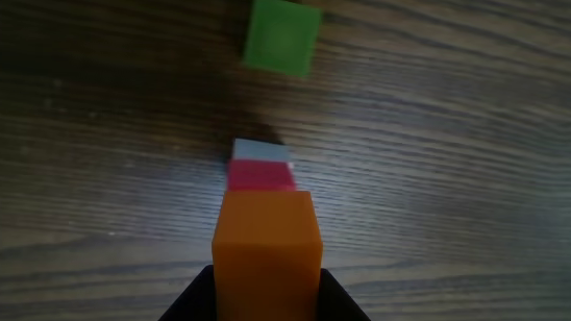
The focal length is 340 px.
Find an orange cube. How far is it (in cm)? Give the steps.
Location: (267, 241)
Edge pixels: (212, 255), (321, 258)
Size in pixels = sqrt((321 - 212)**2 + (258 - 255)**2) = 109 px
Actual size ~ 2.5 cm
Distance from the camera = focal length * actual size / size in pixels = 340 * 2.5 / 109 = 7.8 cm
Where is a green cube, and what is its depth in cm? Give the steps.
Location: (286, 21)
Edge pixels: (274, 71), (288, 2)
Size in pixels = sqrt((288 - 274)**2 + (71 - 2)**2) = 70 px
Actual size ~ 2.6 cm
Distance from the camera = focal length * actual size / size in pixels = 340 * 2.6 / 70 = 12.6 cm
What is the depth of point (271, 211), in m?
0.09
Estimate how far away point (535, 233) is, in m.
0.20
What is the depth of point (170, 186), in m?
0.17
